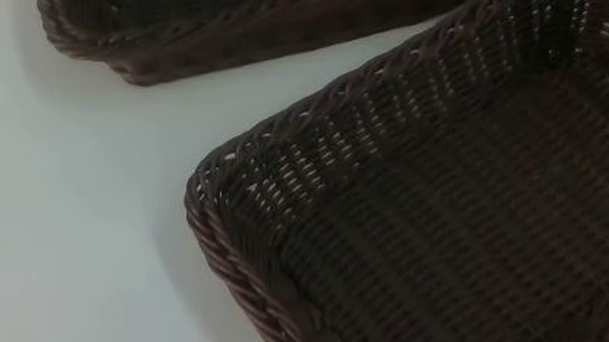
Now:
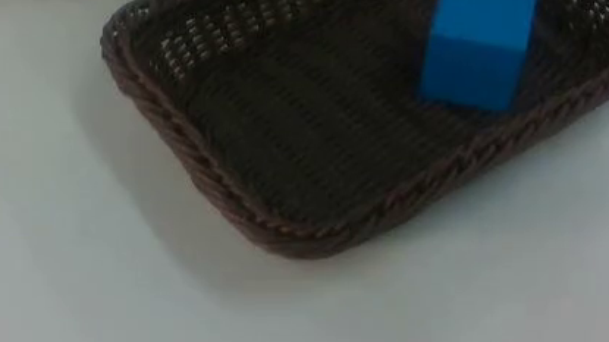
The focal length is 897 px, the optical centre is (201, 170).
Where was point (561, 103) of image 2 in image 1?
out of view
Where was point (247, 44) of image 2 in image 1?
[345, 174]
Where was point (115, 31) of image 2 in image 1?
[199, 188]
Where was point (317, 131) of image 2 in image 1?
[425, 284]
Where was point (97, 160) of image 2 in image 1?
[185, 312]
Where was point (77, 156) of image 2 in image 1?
[163, 306]
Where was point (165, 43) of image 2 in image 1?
[253, 187]
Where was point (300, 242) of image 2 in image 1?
out of view
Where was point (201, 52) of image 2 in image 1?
[293, 188]
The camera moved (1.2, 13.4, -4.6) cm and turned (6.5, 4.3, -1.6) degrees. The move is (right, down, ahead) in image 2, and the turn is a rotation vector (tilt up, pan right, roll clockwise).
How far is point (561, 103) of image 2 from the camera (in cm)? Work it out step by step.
In image 1: out of view, so can't triangulate
Depth ~ 44.7 cm
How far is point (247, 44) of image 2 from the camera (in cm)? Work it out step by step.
In image 1: (345, 174)
Lens distortion: small
Corrected for the turn = (345, 174) rotated by (-6.5, -4.3, 1.6) degrees = (276, 279)
Shift in y = 279 - 44 = 235 px
Pixels from centre = 279 - 170 = 109 px
Depth = (focal length * move down - pixels from centre * move ahead) / shift = (897 * 13.4 - 109 * (-4.6)) / 235 = (12019.8 - (-501.4)) / 235 = 12521.2 / 235 = 53.3 cm
